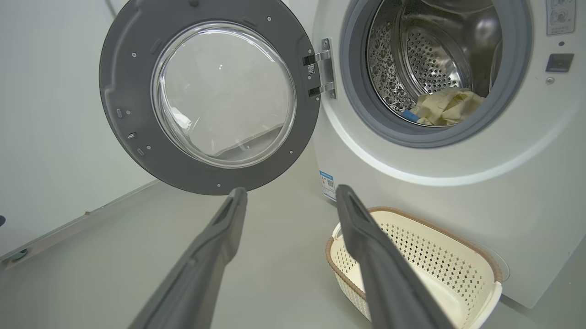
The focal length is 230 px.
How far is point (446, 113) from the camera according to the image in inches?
17.98

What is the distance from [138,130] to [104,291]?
594 mm

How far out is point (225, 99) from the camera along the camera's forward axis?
1.407ft

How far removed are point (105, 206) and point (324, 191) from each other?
108.3 centimetres

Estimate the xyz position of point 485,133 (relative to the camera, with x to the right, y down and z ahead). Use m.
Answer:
(0.298, -0.046, 0.337)

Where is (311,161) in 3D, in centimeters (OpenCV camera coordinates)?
(9.2, -0.5, 106.0)

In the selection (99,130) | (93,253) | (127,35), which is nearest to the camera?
(127,35)

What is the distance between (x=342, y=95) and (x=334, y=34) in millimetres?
129

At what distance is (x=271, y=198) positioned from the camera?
89.2 centimetres

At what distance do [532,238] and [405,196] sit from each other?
8.45 inches

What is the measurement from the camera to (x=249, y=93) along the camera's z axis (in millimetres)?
445

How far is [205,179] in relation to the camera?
1.659 ft

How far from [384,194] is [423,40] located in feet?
1.45

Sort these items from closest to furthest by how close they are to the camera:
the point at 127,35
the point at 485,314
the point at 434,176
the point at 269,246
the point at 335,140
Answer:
the point at 485,314
the point at 127,35
the point at 434,176
the point at 335,140
the point at 269,246

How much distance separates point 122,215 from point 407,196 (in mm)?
1179

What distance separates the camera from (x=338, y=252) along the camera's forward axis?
0.50m

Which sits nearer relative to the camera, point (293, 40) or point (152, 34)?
point (152, 34)

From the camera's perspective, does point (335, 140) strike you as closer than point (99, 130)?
Yes

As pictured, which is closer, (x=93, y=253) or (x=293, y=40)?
(x=293, y=40)

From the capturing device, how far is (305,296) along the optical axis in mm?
531

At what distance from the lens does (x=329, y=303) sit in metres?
0.51

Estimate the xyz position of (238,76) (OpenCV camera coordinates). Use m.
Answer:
(-0.100, -0.162, 0.423)

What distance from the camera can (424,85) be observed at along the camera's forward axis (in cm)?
64.3
